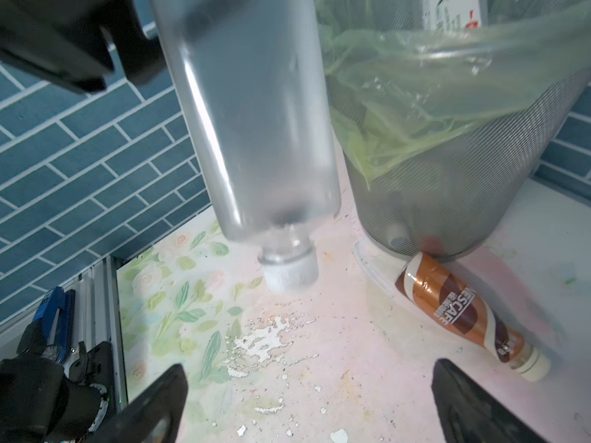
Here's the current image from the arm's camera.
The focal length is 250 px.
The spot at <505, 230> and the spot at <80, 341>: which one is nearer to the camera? spot at <505, 230>
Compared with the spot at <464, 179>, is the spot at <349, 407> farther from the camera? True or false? True
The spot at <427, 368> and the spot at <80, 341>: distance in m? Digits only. 0.588
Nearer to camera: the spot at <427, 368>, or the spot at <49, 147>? spot at <427, 368>
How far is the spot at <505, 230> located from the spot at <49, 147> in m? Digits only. 0.741
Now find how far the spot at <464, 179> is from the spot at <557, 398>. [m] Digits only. 0.243
